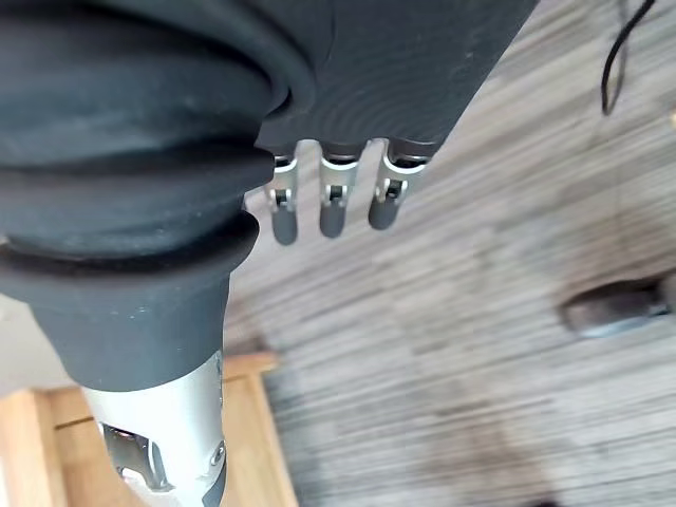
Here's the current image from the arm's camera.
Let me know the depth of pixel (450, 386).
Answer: Approx. 25.1 in
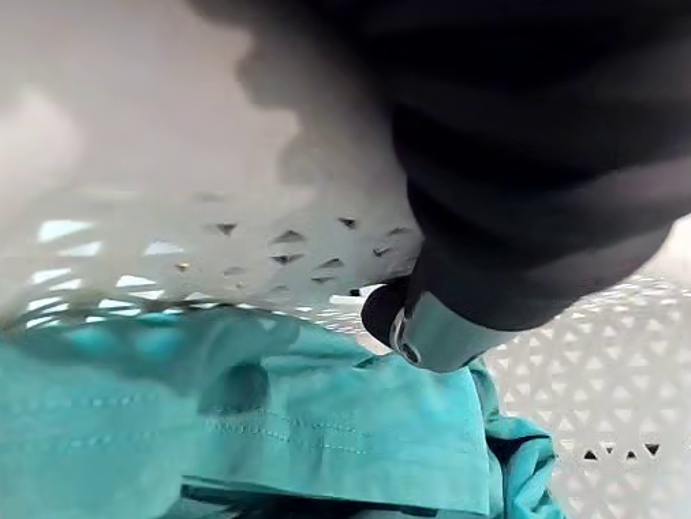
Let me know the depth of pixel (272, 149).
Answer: Approx. 2.6 in
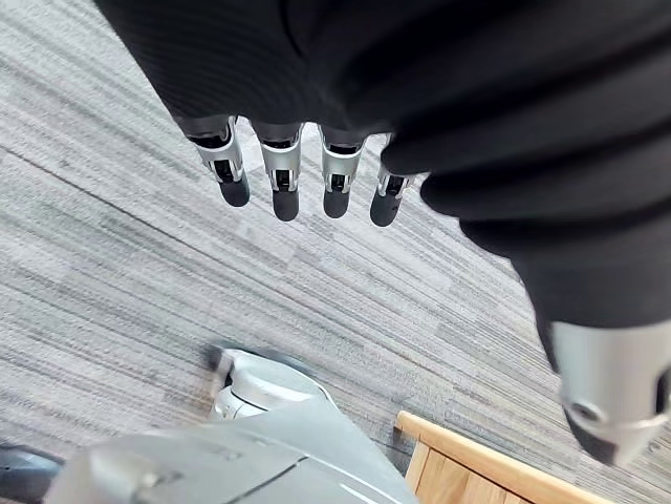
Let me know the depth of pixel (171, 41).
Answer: Approx. 2.5 in
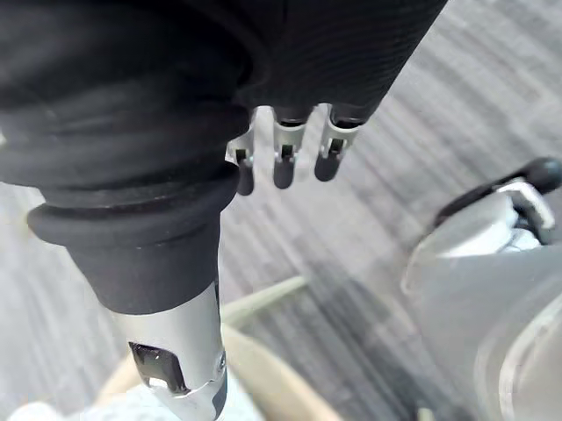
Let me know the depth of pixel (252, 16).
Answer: Approx. 1.9 in
